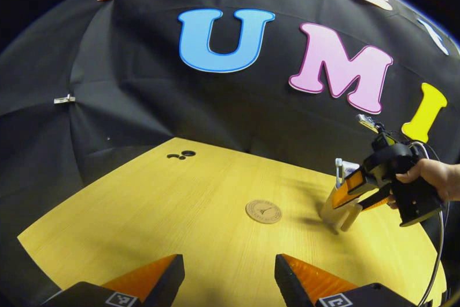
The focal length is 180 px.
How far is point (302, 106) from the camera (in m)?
0.581
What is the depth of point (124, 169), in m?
0.506
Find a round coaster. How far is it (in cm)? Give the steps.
Pixel: (262, 210)
Opposite edges: (247, 203), (279, 219)
Span in pixels = sqrt((279 - 247)**2 + (219 - 203)**2) = 36 px
True span ~ 9.0 cm
Depth = focal length * true span / span in pixels = 180 * 9.0 / 36 = 45.0 cm
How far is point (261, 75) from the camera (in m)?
0.540
